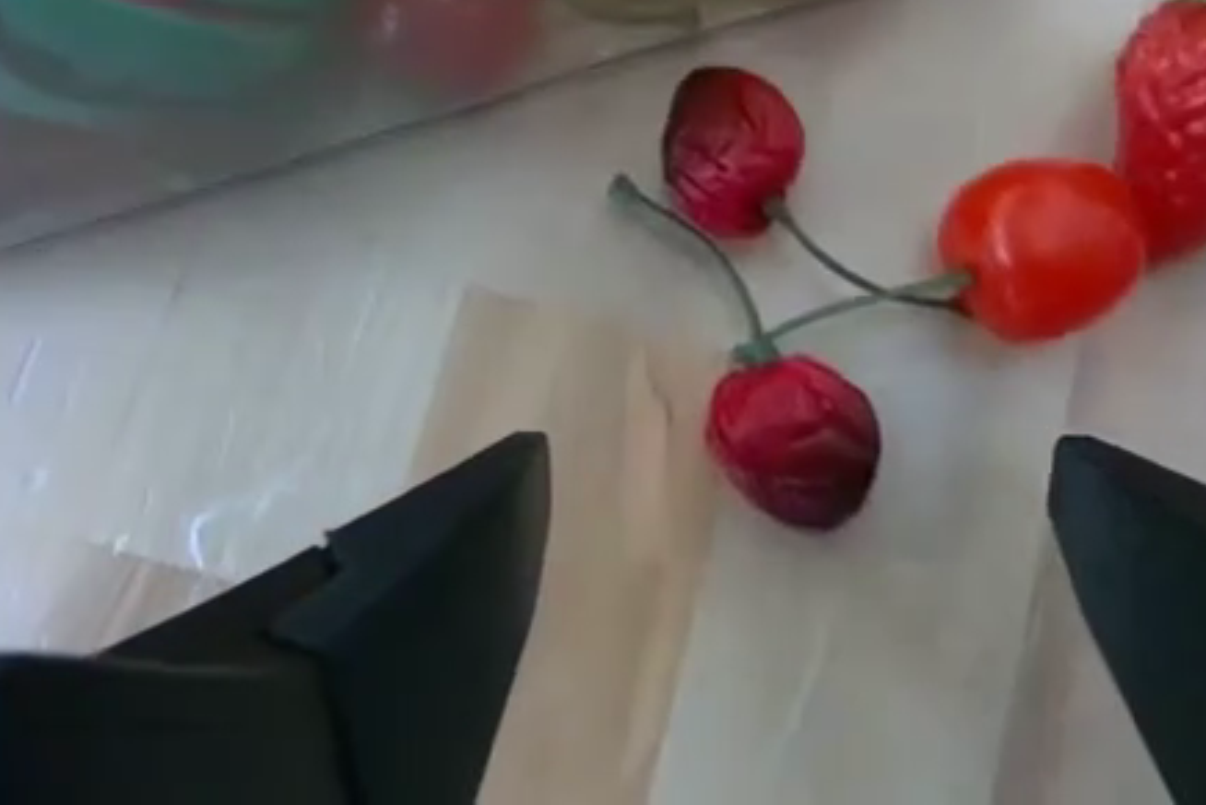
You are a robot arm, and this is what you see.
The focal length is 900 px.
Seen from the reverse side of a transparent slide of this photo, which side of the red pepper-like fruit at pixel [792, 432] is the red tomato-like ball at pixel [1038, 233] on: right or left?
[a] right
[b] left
[b] left

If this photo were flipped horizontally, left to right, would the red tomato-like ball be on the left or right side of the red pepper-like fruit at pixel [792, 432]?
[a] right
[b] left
[b] left

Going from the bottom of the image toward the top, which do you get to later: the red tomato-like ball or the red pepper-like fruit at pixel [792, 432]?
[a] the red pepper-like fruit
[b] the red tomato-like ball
[b] the red tomato-like ball

